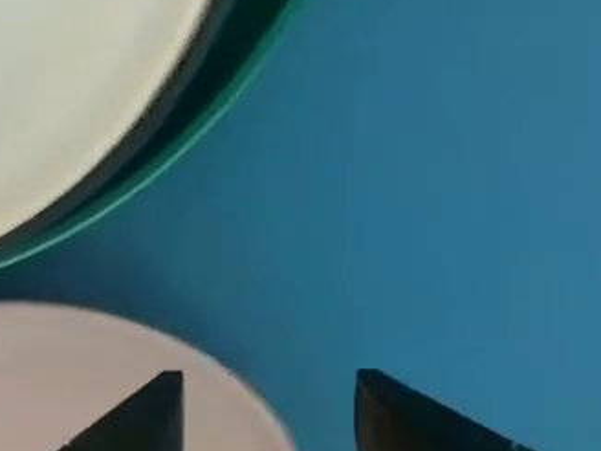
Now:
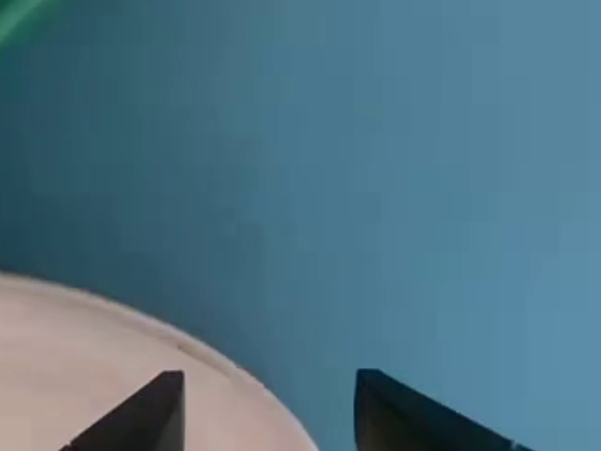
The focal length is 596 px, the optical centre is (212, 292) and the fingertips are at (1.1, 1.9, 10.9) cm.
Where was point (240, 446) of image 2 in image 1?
[229, 446]
